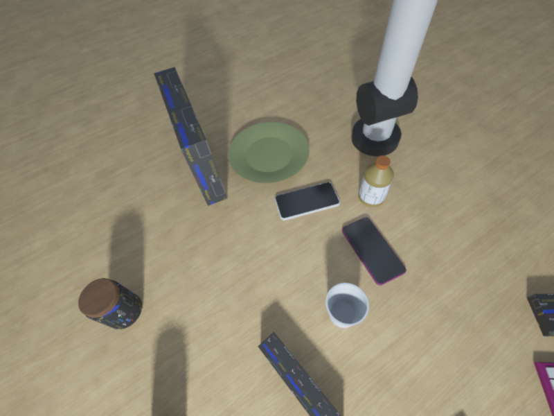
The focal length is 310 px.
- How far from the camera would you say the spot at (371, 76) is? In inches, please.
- 41.1 inches
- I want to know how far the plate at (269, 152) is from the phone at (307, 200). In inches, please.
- 7.8 inches
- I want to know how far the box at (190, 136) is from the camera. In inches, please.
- 25.4 inches
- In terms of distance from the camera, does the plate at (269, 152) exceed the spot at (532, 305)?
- Yep
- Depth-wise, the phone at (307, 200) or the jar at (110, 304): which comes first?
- The jar
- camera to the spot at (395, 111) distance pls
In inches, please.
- 29.4 inches
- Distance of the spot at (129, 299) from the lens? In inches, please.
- 24.7 inches
